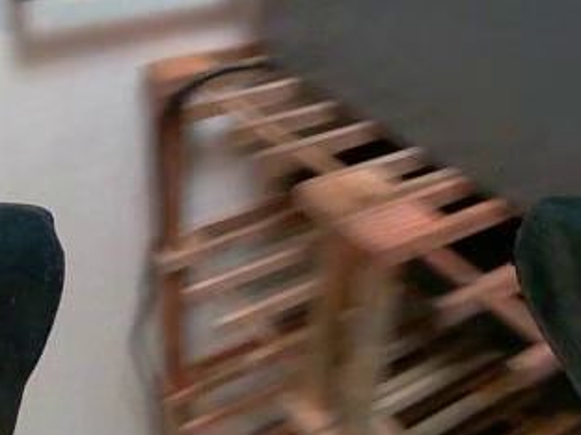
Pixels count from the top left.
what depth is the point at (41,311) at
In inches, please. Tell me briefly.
The range from the camera to the point at (41,311) is 3.8 inches.
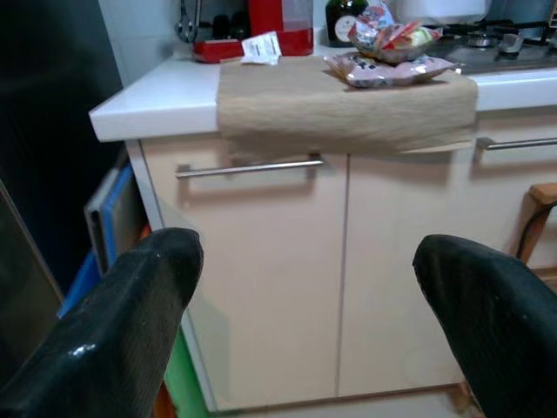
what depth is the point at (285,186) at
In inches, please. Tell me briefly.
The range from the camera to the point at (285,186) is 20.7 inches.
